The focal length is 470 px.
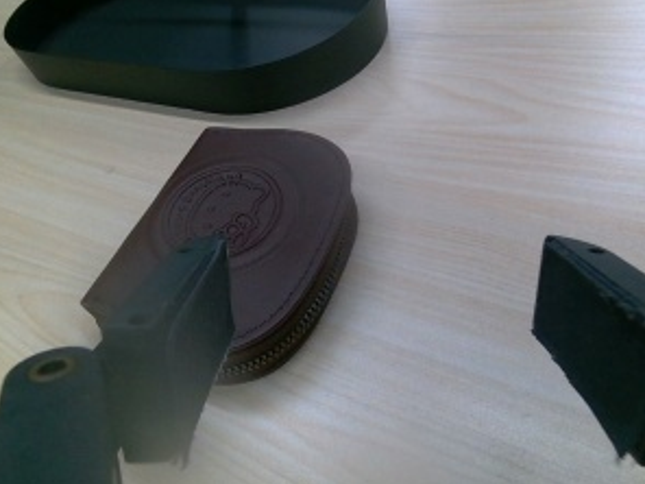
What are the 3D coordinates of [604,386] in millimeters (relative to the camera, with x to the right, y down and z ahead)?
(46, 24, 76)

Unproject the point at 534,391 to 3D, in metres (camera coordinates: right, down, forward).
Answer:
(0.067, 0.047, 0.147)

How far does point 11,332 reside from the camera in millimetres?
209

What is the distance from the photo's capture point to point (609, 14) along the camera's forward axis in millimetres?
256

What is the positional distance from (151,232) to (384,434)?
0.12m

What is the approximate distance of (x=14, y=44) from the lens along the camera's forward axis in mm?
338

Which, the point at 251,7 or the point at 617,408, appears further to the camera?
the point at 251,7

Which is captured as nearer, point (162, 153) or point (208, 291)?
point (208, 291)

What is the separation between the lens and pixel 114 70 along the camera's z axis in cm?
29.1

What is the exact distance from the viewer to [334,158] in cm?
19.5

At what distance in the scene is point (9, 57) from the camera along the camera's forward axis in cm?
39.2

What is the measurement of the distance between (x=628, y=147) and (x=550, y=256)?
14.5 cm

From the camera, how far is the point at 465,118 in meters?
0.23

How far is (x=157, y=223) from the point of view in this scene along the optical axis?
0.625ft

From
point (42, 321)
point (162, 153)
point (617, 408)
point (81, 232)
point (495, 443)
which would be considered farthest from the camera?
point (162, 153)

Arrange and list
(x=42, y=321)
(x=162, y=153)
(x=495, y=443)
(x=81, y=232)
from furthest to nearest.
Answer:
1. (x=162, y=153)
2. (x=81, y=232)
3. (x=42, y=321)
4. (x=495, y=443)

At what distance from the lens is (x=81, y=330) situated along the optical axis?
202 mm

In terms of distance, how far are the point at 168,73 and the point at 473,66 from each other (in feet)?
0.56

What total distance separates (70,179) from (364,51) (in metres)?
0.18

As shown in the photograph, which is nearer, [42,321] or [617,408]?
[617,408]

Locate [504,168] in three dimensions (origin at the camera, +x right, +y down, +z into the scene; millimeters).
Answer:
(80, -32, 205)

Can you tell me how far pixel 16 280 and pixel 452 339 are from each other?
0.20 meters

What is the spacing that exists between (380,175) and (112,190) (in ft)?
0.47
